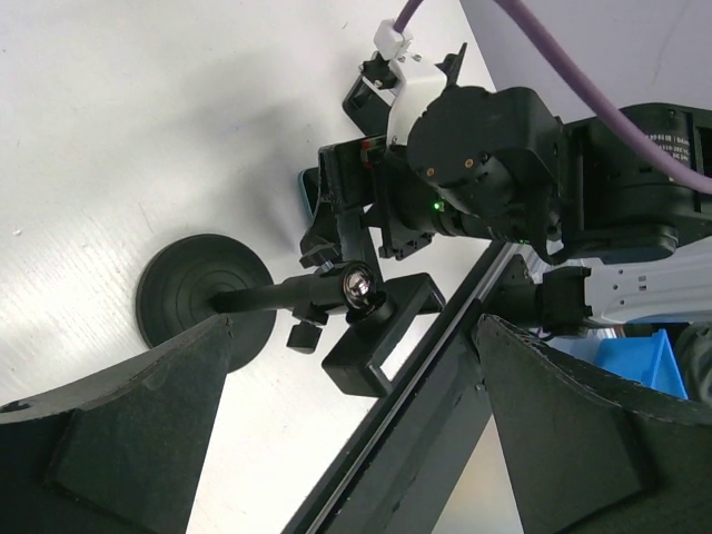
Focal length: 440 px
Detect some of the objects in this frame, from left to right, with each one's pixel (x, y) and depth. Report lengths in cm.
1. black round base stand: [175, 292], 31.9 cm
2. blue plastic bin: [651, 362], 78.2 cm

